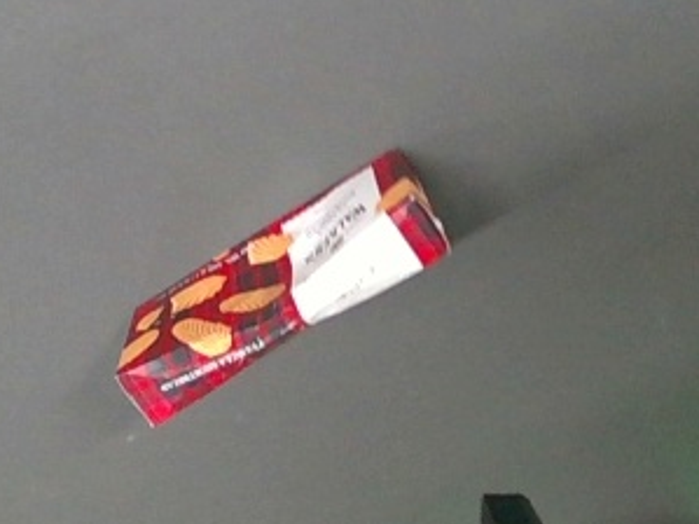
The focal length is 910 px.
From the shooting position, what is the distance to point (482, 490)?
2.299ft

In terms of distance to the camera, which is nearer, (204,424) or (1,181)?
(1,181)

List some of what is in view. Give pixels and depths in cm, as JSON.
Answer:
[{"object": "red cookie box", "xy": [279, 288], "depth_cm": 55.2}]

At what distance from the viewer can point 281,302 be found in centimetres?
53.7

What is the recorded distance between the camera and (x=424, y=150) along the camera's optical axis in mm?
605

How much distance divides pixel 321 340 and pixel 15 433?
0.241m

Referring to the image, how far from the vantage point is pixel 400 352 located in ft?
2.152

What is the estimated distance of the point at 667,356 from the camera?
0.669 meters

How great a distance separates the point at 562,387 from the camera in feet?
2.207

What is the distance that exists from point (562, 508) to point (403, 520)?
4.73 inches

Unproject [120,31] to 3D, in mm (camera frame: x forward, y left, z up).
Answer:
(565, 147, 148)

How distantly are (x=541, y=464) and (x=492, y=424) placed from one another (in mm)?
51

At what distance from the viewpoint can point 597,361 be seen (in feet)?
2.187

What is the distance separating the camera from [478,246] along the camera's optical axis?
63.1 centimetres

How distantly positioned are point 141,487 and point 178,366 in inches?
7.39

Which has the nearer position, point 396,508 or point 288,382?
point 288,382

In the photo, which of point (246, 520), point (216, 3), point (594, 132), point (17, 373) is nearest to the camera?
point (216, 3)

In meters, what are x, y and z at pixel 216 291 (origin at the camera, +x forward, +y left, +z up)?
(0.589, 0.088, -0.019)
